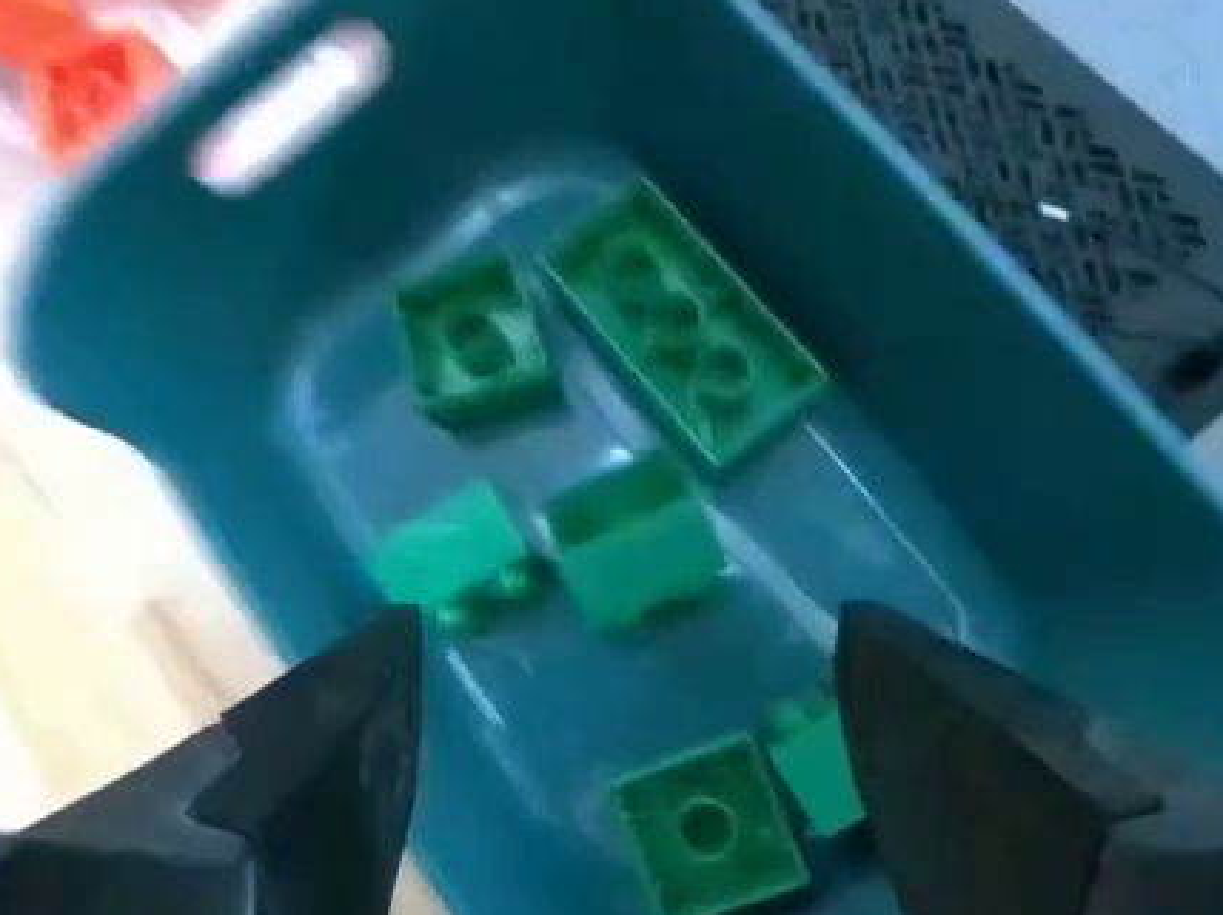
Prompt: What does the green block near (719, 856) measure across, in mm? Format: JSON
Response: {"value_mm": 32}

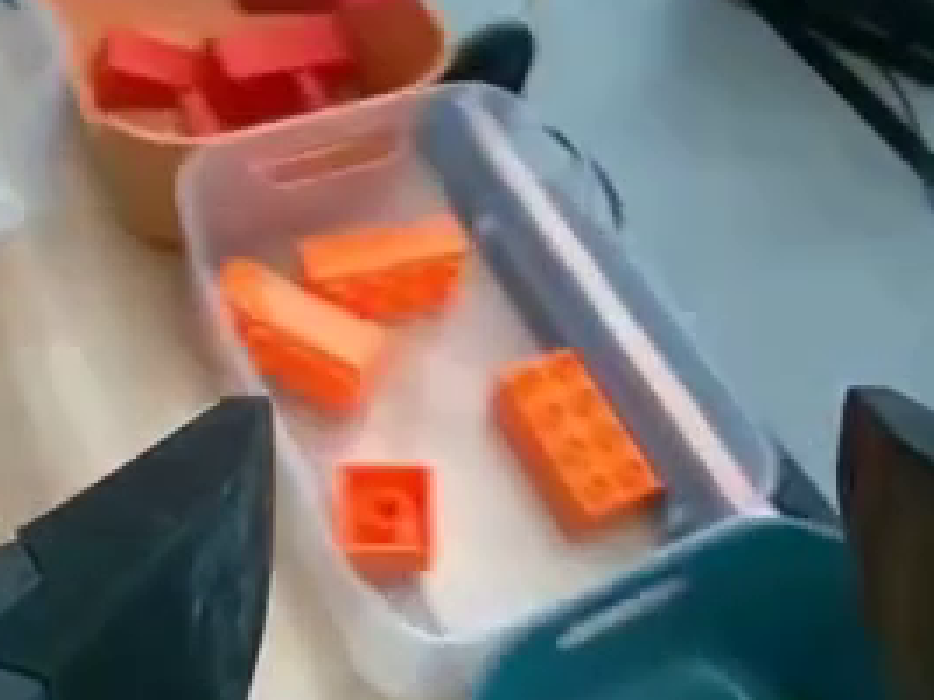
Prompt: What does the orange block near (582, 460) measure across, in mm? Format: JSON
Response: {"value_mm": 39}

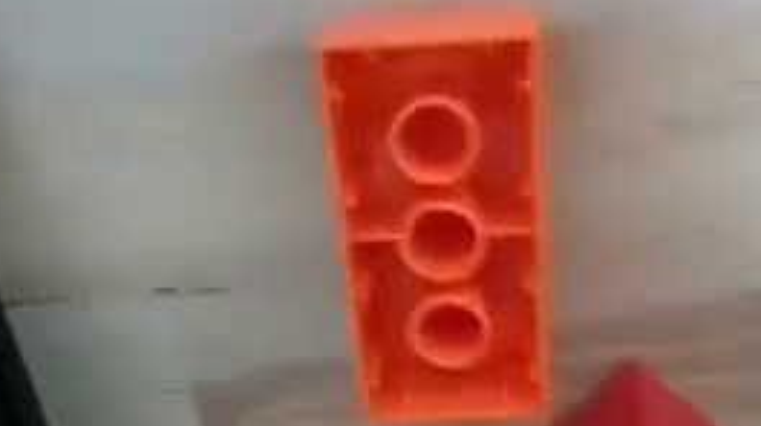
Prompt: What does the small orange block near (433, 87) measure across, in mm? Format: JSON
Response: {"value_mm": 33}

